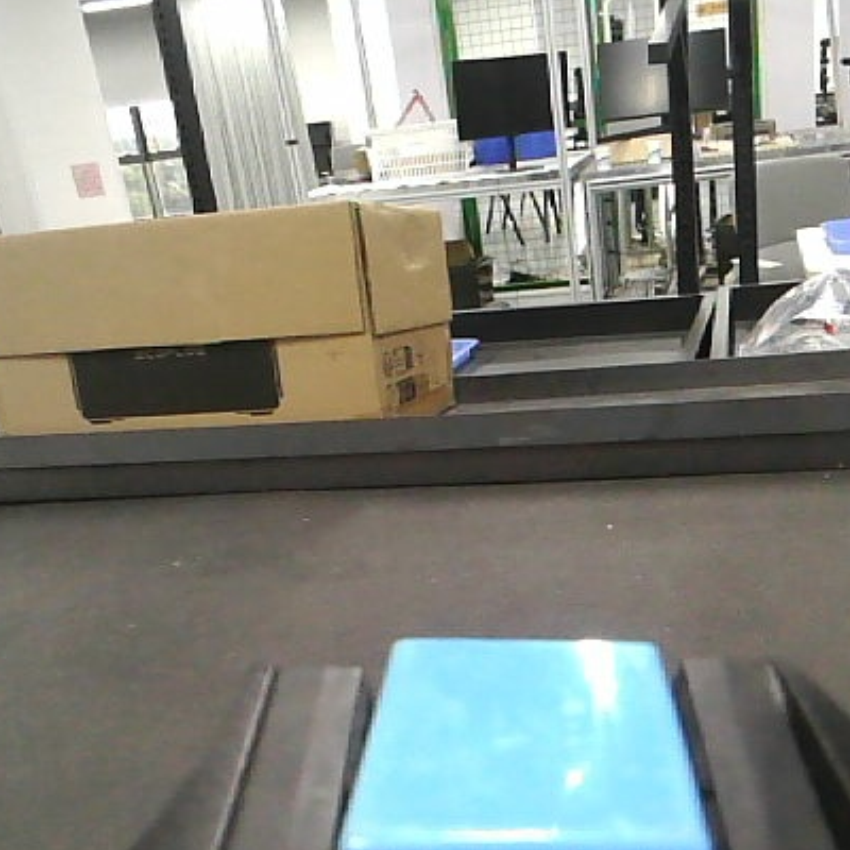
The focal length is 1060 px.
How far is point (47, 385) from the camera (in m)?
1.137
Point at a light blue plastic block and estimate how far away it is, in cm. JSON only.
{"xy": [521, 787], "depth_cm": 8.7}
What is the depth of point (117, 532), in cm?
105.9
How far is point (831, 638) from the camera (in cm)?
70.1
